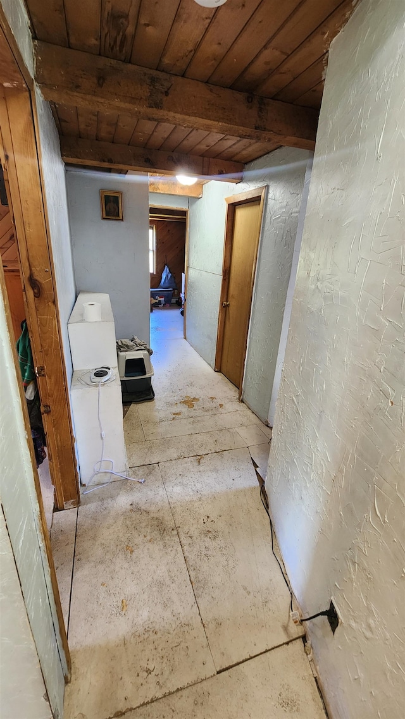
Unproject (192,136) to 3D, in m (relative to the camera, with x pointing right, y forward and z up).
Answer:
(-0.07, 2.01, 1.55)

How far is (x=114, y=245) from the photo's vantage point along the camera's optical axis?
3.07 m

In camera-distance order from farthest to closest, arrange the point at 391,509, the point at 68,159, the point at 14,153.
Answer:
1. the point at 68,159
2. the point at 14,153
3. the point at 391,509

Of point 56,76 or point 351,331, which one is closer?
point 351,331

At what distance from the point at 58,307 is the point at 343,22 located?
1.59 meters

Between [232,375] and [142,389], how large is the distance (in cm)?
105

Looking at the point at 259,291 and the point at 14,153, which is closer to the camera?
the point at 14,153

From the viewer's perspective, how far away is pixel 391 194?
2.70 ft

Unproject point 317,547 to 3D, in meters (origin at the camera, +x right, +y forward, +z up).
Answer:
(0.46, 1.15, -0.75)

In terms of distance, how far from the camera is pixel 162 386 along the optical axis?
3262 millimetres

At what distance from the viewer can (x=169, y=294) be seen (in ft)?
24.8

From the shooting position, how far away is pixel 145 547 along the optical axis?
5.00ft

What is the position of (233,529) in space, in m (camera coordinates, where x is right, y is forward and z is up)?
(0.18, 1.65, -0.98)

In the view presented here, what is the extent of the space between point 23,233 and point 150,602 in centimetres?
173

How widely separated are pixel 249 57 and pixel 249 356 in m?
2.07

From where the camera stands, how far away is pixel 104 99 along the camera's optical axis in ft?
4.11

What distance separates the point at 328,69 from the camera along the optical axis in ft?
3.75

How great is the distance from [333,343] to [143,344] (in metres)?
2.38

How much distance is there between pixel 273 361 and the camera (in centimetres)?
242

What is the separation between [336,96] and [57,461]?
213 centimetres

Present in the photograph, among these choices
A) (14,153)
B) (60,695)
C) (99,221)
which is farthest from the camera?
(99,221)

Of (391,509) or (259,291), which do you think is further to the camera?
(259,291)

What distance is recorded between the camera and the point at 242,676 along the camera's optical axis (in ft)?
3.57
